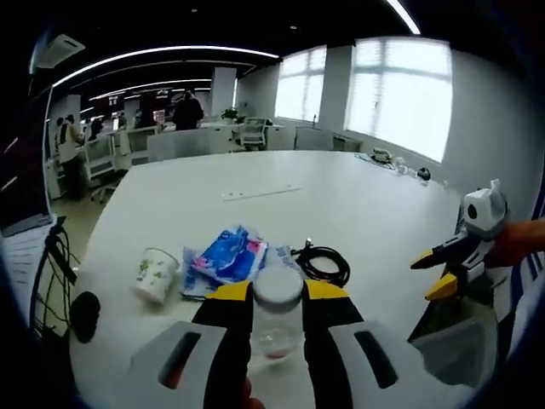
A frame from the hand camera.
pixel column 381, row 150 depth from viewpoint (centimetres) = 149.3
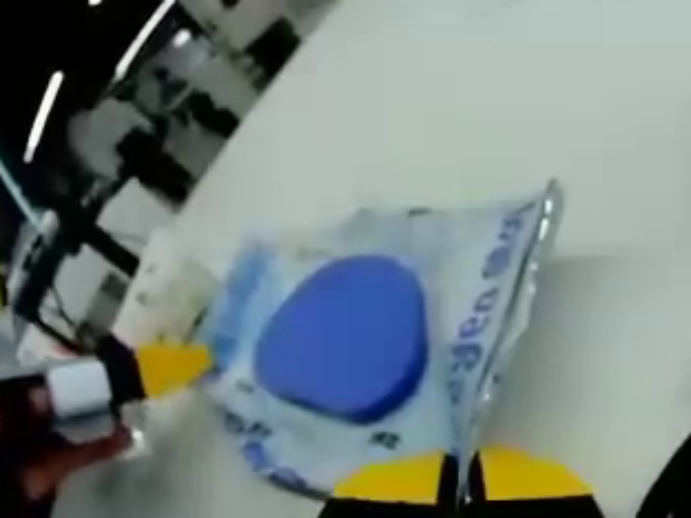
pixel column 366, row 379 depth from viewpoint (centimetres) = 16.1
